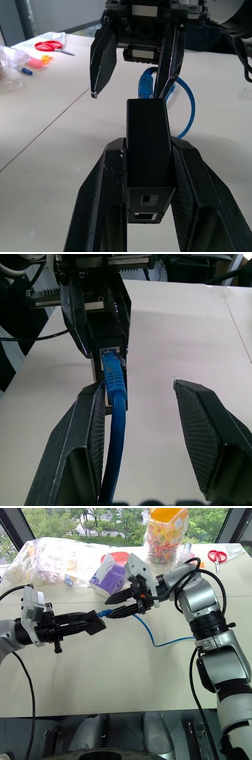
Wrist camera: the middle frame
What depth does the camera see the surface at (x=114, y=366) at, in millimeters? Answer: 105 millimeters
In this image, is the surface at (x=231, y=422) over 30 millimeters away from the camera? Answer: yes
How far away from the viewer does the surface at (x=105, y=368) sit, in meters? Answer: 0.105 meters
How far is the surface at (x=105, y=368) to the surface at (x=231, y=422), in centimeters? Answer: 6.1 centimeters
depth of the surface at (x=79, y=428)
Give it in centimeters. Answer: 6.5 centimeters
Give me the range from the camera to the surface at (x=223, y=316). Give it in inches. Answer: 18.3 inches
